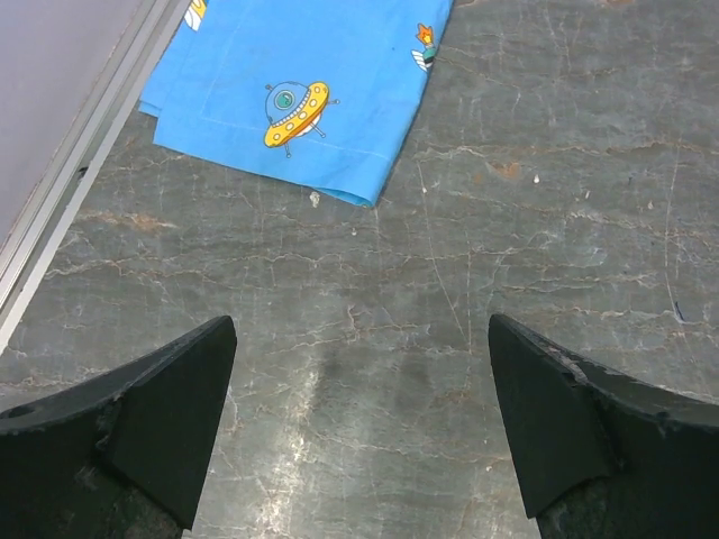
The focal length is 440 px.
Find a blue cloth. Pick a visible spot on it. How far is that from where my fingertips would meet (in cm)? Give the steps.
Where the fingertips would meet: pixel (359, 325), depth ≈ 14.9 cm
Blue cloth: pixel (303, 79), depth ≈ 29.4 cm
Ahead = object depth − fingertip depth = 29.4 − 14.9 = 14.5 cm
Right of the fingertips ≈ -4.0 cm
Down from the fingertips ≈ -14.7 cm
Straight-line distance = √(ahead² + right² + down²) = √(14.5² + (-4.0)² + (-14.7)²) = 21.0 cm
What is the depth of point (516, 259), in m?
0.270
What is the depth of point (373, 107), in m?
0.287
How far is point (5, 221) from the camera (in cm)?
30.1
